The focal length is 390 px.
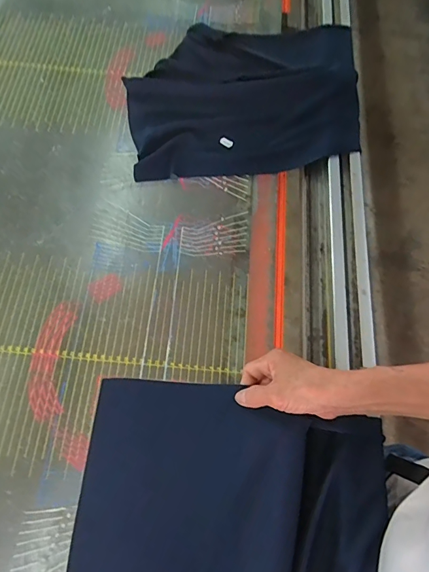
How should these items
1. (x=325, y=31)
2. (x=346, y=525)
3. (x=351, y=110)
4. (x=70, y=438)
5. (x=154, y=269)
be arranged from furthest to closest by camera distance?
(x=325, y=31), (x=351, y=110), (x=154, y=269), (x=70, y=438), (x=346, y=525)

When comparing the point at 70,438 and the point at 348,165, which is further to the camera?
the point at 348,165

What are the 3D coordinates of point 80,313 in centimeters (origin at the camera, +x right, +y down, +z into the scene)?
(-18.0, 3.6, 52.7)

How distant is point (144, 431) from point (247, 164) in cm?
42.1

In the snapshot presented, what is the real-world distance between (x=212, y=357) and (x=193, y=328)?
0.05m

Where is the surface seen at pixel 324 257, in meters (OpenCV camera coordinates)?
(0.159, -0.041, 0.570)

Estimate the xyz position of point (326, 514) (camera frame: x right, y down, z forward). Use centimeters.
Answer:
(11.9, 24.4, 42.2)

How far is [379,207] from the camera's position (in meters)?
1.44

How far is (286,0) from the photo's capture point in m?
1.08

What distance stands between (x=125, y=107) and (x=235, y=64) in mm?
206

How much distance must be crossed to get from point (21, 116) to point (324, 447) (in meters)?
0.67

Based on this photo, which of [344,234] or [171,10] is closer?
[344,234]

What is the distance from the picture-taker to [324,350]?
0.52 metres

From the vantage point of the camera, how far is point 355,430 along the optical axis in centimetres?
45.0

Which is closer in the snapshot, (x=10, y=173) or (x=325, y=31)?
(x=10, y=173)

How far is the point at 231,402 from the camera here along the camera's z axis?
0.47 m

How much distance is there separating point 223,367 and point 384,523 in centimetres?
24.1

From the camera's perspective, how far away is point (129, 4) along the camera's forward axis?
772 millimetres

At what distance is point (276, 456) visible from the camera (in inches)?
17.98

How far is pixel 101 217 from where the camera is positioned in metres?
0.59

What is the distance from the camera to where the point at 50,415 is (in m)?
0.47

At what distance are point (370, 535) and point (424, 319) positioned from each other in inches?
43.33

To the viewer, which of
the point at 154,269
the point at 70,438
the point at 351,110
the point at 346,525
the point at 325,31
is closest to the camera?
the point at 346,525
